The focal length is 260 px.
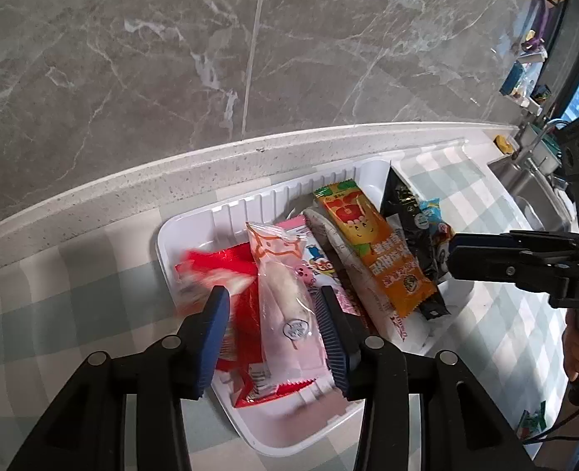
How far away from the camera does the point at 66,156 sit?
129 millimetres

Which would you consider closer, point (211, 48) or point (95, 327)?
point (211, 48)

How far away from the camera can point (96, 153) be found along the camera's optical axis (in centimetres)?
14.5

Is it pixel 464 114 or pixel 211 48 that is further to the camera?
pixel 464 114

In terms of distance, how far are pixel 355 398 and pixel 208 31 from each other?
201 millimetres

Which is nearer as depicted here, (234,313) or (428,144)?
(234,313)

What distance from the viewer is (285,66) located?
17.0cm

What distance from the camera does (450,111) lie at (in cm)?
35.3

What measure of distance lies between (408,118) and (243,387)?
0.370m

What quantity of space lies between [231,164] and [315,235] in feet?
0.316

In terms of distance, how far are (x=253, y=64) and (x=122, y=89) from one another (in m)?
0.094

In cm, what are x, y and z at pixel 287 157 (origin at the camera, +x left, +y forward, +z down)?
(0.1, 24.5, -7.6)

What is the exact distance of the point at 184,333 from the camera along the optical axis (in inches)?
3.34

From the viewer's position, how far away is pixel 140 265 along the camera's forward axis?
196 mm

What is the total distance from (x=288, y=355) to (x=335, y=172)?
0.192 metres

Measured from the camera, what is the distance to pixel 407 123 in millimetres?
320

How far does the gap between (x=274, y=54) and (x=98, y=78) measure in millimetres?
125

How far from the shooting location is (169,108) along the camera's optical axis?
15.3 centimetres

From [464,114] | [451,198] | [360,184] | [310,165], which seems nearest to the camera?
[310,165]

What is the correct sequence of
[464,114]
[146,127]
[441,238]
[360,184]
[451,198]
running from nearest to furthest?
1. [146,127]
2. [441,238]
3. [360,184]
4. [451,198]
5. [464,114]

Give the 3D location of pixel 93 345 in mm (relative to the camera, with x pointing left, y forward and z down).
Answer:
(156, 149, 90)

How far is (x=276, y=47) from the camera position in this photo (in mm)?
152

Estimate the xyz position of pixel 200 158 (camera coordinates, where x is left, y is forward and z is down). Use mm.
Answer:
(74, 199, -64)
